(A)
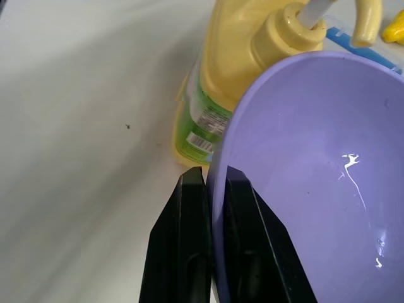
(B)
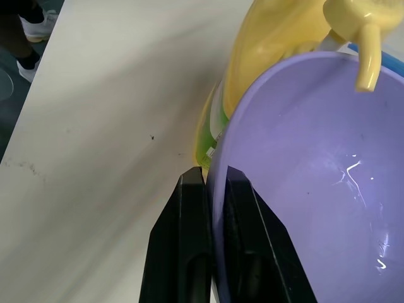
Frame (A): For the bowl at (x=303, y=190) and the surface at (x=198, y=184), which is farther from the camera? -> the bowl at (x=303, y=190)
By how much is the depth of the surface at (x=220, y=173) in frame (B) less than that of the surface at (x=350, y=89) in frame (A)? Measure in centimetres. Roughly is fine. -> 5 centimetres
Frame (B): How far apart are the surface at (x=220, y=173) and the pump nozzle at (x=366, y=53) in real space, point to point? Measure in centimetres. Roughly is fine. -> 7 centimetres
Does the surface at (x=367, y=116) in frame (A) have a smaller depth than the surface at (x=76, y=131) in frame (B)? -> yes
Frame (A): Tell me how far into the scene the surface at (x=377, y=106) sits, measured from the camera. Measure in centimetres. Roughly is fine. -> 13 centimetres
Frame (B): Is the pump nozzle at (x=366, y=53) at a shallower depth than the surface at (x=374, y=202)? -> yes
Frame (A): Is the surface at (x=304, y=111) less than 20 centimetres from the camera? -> yes
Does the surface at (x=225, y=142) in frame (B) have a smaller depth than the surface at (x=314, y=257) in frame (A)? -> yes
